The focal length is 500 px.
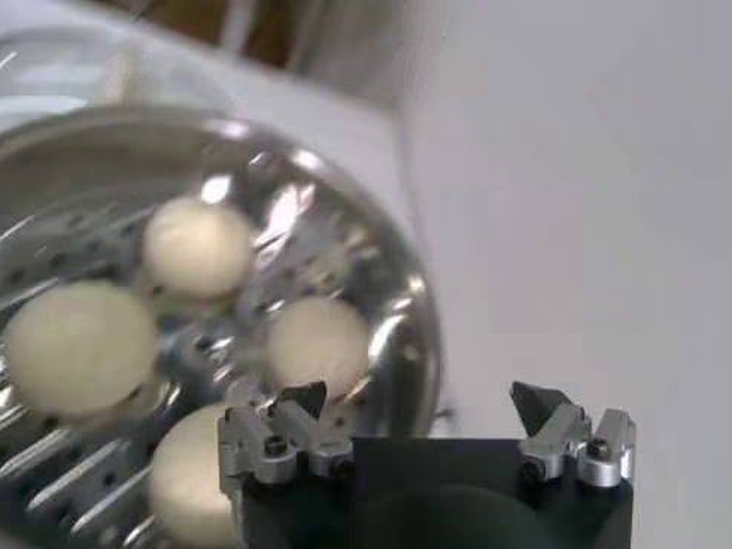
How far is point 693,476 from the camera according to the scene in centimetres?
31.5

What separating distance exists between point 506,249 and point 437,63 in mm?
393

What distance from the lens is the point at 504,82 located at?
60.8cm

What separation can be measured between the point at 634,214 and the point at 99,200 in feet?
1.374

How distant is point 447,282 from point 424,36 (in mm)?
472

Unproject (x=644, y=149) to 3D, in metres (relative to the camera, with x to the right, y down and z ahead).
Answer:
(0.235, -0.105, 0.402)

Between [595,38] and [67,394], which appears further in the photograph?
[595,38]

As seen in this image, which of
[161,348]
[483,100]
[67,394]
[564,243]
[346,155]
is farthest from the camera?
[346,155]

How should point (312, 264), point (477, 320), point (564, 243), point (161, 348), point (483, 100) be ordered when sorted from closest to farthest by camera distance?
point (161, 348) < point (312, 264) < point (564, 243) < point (477, 320) < point (483, 100)

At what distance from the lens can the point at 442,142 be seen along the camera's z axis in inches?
28.57

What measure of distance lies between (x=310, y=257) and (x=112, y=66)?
1.458 feet

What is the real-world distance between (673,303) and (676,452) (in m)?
0.107

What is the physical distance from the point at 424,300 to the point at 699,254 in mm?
203

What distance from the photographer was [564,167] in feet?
1.591

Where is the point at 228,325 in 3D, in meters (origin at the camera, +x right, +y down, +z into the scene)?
(-0.098, 0.037, 0.363)

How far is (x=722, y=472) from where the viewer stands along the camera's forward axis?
30.0cm

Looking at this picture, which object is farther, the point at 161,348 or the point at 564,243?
the point at 564,243

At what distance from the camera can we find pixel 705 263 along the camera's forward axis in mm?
336

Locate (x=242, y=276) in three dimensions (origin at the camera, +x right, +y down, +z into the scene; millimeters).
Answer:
(-91, 2, 371)

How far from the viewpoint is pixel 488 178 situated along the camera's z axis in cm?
60.0

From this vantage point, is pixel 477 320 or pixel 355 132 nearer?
pixel 477 320

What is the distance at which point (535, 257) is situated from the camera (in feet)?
1.638

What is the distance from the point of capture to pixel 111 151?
355 millimetres
